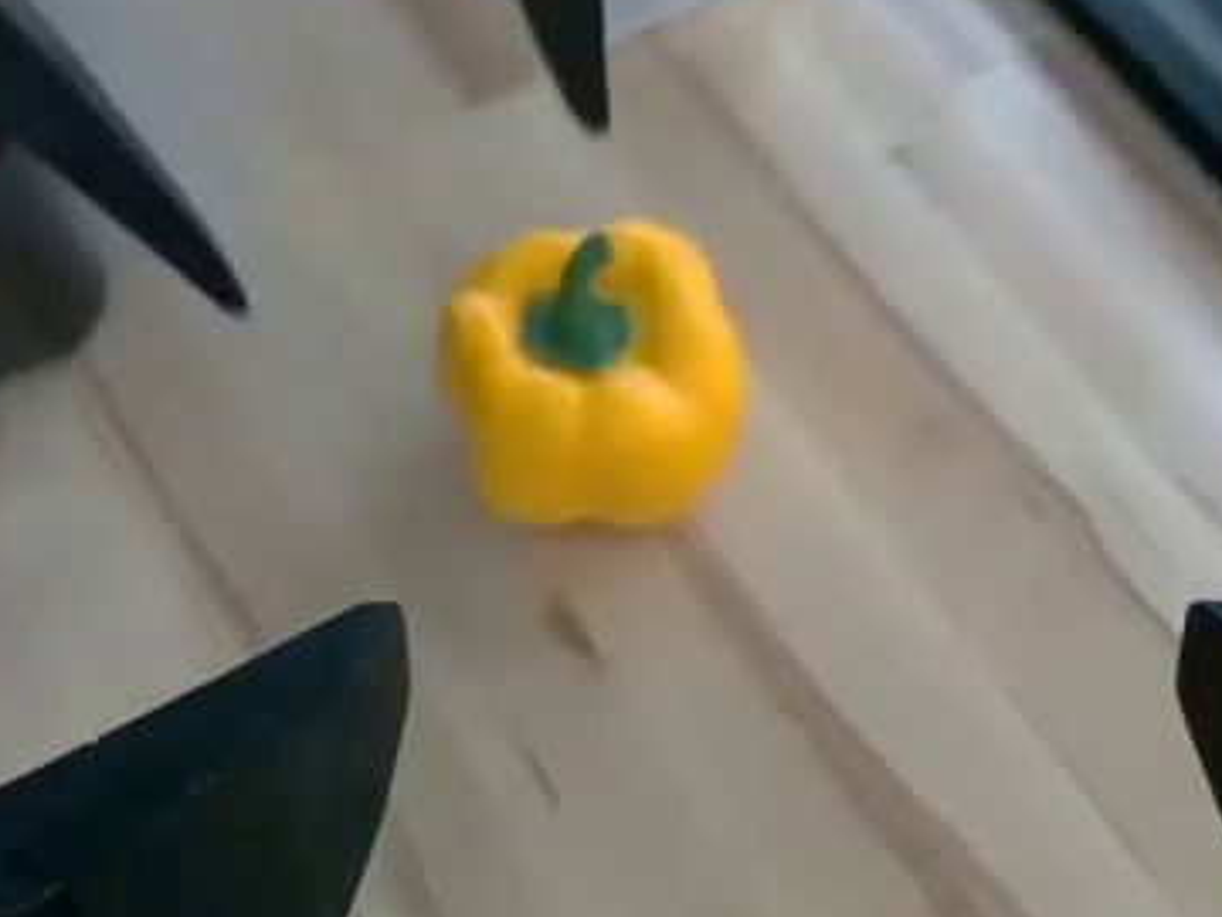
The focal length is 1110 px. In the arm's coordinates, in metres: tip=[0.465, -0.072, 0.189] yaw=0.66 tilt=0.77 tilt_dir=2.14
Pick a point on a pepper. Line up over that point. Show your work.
Pepper: at (602, 409)
Where the gripper would land: (703, 848)
Offset right in the image ≈ -0.029 m
Offset up in the image ≈ 0.090 m
Image right, in the arm's axes = (cos(yaw), sin(yaw)) = (cos(0.66), sin(0.66)) = (0.790, 0.613)
Image up, in the arm's axes = (-sin(yaw), cos(yaw)) = (-0.613, 0.790)
Move = offset right · image right + offset up · image up = -0.029 · (0.790, 0.613) + 0.090 · (-0.613, 0.790) = (-0.078, 0.053) m
Goal = tip + move = (0.465, -0.072) + (-0.078, 0.053) = (0.387, -0.019) m
Distance to move = √((-0.078)² + 0.053²) = 0.094 m
Lined up before the move (within 0.02 m)? 0.094 ≥ 0.02, so no
